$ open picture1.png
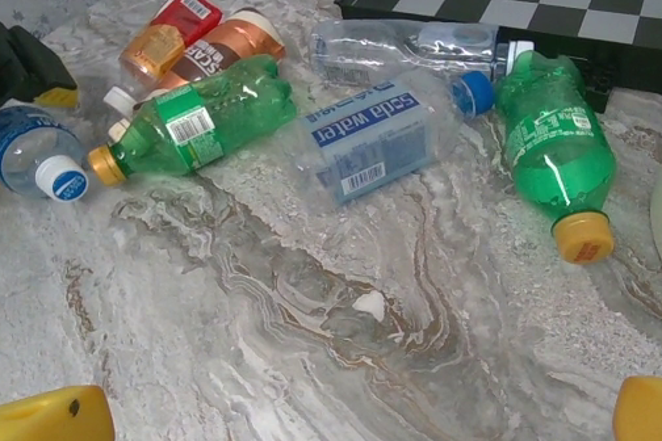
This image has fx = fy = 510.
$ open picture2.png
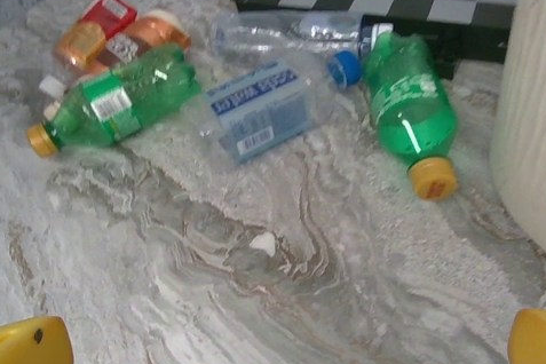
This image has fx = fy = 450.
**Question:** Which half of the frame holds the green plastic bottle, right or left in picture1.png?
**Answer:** right

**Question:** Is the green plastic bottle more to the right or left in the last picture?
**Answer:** left

